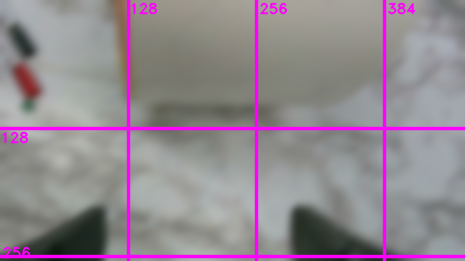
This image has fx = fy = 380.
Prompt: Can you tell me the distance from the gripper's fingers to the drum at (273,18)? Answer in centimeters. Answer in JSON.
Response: {"answer_cm": 12.0}

